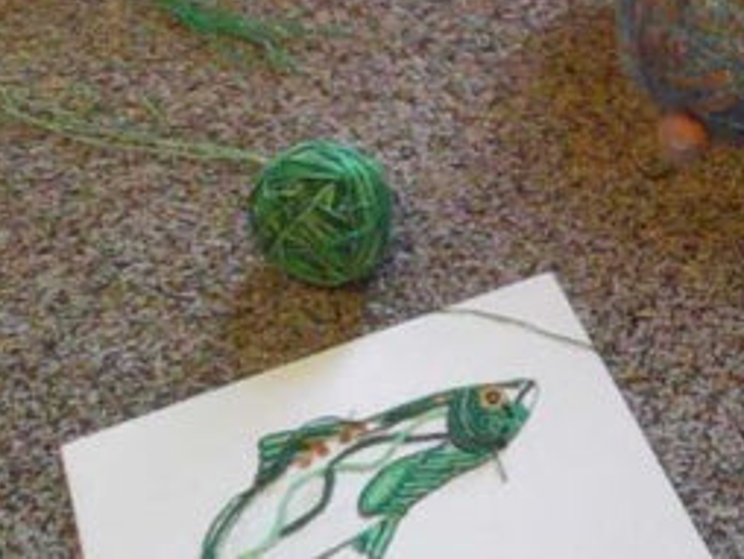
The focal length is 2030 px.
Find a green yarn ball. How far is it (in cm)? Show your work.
Position in the image: (323, 212)
Endpoints: (279, 156), (367, 273)
Size in pixels = √((367 − 279)² + (273 − 156)²) = 146 px
Real size ≈ 6.4 cm
Depth = focal length × real size / size in pixels = 2030 × 6.4 / 146 = 89.0 cm
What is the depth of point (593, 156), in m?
0.982
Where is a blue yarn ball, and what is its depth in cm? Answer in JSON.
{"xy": [730, 4], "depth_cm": 74.6}
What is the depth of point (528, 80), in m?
1.019
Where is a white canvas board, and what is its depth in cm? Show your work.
Position in the image: (385, 370)
Endpoints: (68, 463), (642, 440)
Size in pixels = √((642 − 68)² + (463 − 440)²) = 574 px
Real size ≈ 24.2 cm
Depth = focal length × real size / size in pixels = 2030 × 24.2 / 574 = 85.6 cm
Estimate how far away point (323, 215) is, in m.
0.882
